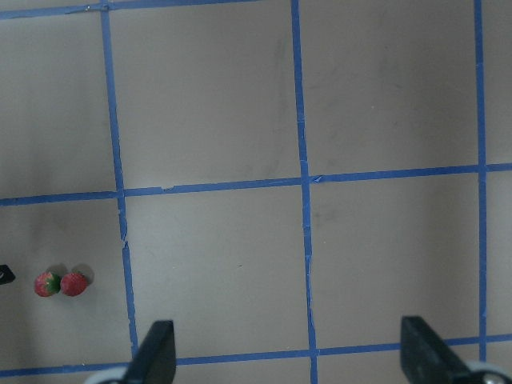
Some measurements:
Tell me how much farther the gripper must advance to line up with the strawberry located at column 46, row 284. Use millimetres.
299 mm
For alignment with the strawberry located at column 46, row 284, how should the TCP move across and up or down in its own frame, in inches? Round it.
11 in to the left and 4 in down
